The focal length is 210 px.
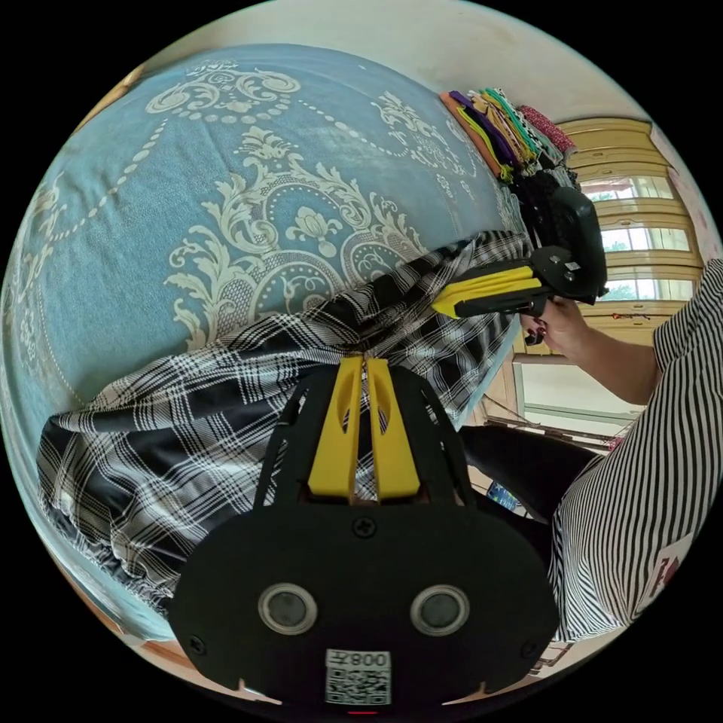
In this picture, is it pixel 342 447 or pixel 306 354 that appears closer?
pixel 342 447

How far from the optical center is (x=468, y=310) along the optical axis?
199 mm

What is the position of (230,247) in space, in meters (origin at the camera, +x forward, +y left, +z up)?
(0.145, 0.116, 0.105)

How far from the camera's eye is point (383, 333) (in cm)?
22.2

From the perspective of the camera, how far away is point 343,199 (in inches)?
7.97

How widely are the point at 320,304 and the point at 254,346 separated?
69 mm

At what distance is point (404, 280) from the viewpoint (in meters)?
0.240

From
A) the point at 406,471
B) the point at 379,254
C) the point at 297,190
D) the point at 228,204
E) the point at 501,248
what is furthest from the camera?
the point at 501,248

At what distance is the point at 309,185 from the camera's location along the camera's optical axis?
0.586 feet

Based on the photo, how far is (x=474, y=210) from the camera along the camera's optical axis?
38.0 cm

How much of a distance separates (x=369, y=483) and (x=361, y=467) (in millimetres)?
21

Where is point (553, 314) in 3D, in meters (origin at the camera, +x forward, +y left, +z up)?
(0.175, -0.209, 0.060)

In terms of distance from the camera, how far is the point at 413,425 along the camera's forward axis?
0.271ft

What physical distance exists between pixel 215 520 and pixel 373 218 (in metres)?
0.359

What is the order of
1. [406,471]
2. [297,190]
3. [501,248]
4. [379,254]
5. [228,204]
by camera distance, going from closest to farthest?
[406,471]
[228,204]
[297,190]
[379,254]
[501,248]

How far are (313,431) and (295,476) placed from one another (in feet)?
0.063

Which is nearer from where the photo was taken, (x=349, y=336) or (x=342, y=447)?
(x=342, y=447)

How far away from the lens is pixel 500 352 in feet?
1.306

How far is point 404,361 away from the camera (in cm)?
24.0

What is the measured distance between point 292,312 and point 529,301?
8.99 inches

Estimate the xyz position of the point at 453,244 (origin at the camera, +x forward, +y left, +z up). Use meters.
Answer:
(0.318, -0.157, 0.218)

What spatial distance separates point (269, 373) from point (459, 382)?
252mm

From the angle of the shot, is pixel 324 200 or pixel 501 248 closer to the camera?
pixel 324 200
